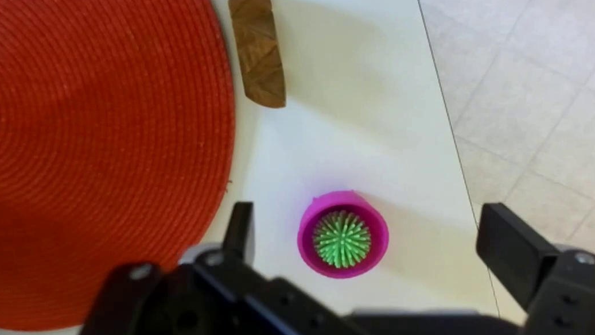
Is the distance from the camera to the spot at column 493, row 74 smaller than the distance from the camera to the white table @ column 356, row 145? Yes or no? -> No
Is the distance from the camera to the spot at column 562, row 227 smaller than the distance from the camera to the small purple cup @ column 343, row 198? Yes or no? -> No
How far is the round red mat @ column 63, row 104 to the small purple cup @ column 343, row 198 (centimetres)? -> About 20 cm
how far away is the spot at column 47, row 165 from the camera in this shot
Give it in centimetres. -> About 29 cm
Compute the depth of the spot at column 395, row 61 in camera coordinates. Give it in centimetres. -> About 28 cm
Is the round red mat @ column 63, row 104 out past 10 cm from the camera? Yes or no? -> Yes
